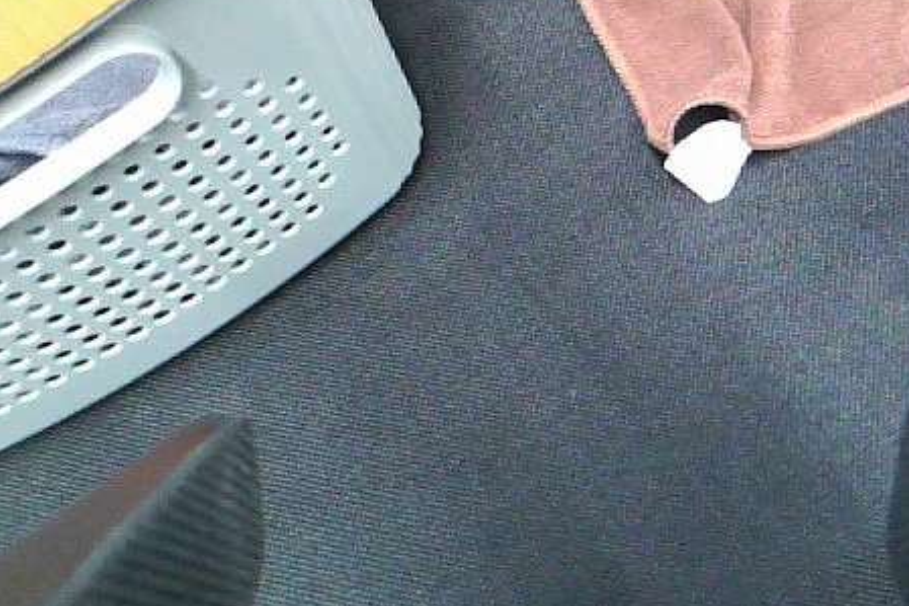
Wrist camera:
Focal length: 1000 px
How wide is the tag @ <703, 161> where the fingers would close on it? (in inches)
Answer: 1.2
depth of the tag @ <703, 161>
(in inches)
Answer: 14.7
